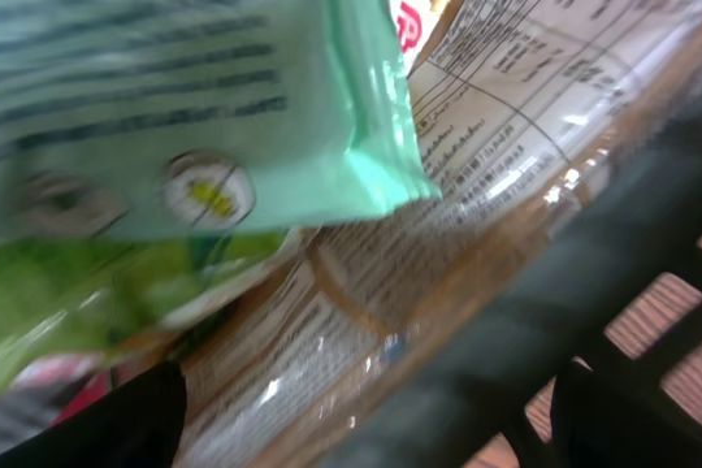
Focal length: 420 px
Is the green packet @ (64, 326) sitting left or right of the fingertips? Answer: left
In this camera frame, is the green packet @ (64, 326) above or below where the gripper is pointing, i.e. should it move up or down? Answer: up
